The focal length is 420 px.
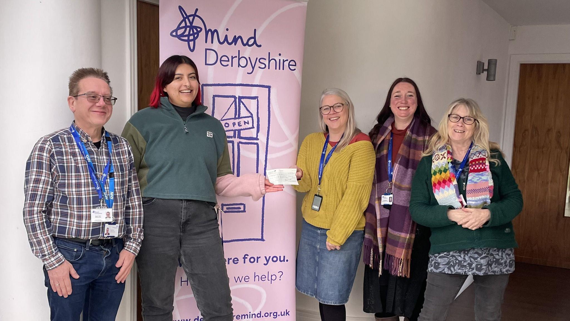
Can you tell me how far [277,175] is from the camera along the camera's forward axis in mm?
2279

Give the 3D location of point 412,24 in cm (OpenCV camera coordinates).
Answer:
(96, -103, 319)

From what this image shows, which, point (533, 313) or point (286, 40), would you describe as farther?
point (533, 313)

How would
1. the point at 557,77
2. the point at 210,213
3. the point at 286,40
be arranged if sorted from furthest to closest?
the point at 557,77 > the point at 286,40 > the point at 210,213

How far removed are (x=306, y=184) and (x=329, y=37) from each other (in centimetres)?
132

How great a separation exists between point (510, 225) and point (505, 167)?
11.4 inches

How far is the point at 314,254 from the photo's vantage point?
2.42 meters

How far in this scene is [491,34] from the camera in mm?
4598

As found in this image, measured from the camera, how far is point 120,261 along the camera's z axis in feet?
5.97

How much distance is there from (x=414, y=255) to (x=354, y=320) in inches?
40.1

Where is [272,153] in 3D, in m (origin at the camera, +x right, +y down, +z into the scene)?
(-0.08, -0.04, 2.53)

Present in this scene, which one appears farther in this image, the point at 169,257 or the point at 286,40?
the point at 286,40

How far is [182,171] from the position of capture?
6.52 ft

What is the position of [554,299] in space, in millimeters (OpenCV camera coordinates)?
(2612, 1343, 4109)

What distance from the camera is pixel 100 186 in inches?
69.1

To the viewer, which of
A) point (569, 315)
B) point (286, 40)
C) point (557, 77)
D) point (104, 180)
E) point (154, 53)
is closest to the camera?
point (104, 180)

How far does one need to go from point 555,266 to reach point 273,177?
4.73 metres

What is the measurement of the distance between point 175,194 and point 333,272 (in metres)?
0.97

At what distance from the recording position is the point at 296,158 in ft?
8.54

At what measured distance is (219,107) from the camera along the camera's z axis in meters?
2.40

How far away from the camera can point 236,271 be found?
2502 mm

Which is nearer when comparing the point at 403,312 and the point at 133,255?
the point at 133,255

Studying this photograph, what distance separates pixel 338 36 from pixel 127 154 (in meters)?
1.95
